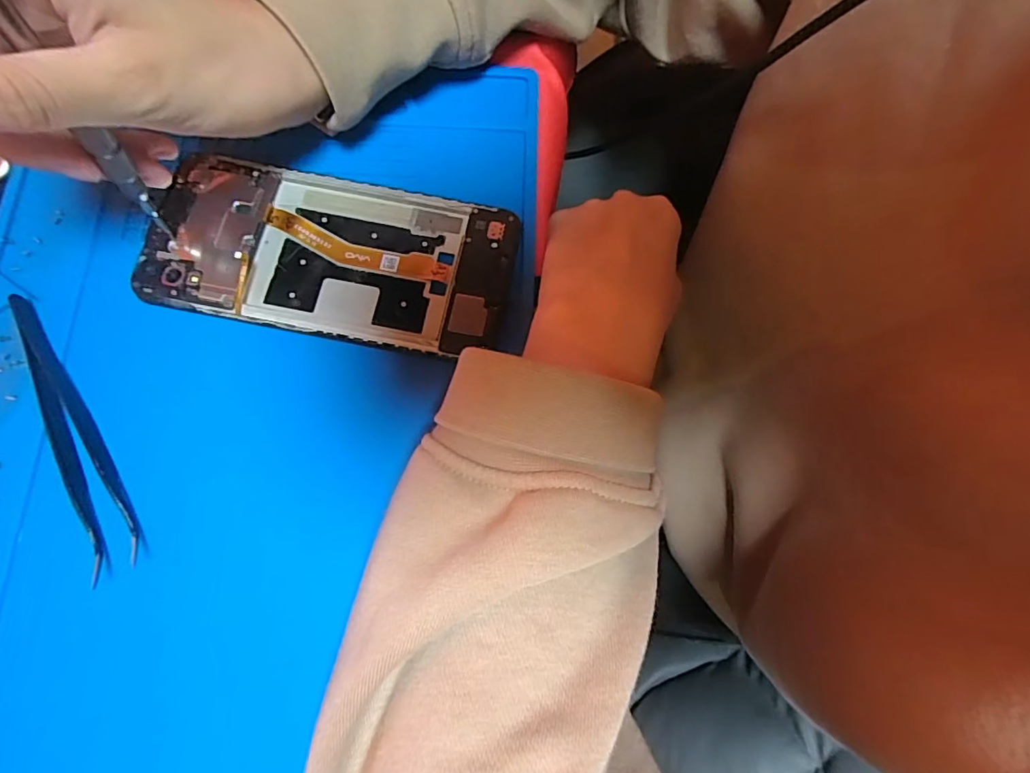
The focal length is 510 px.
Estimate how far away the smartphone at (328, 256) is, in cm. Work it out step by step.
Edge pixels: (146, 229), (507, 297)
Actual size parallel to the image plane ≈ 15.4 cm
Size in the image = √((507 - 146)² + (297 - 229)²) = 367 px
Distance = focal length × actual size / size in the image = 510 × 15.4 / 367 = 21.4 cm
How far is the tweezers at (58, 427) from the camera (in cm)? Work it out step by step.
Edge pixels: (11, 294), (98, 580)
Actual size parallel to the image plane ≈ 11.4 cm
Size in the image = √((98 - 11)² + (580 - 294)²) = 299 px
Distance = focal length × actual size / size in the image = 510 × 11.4 / 299 = 19.4 cm
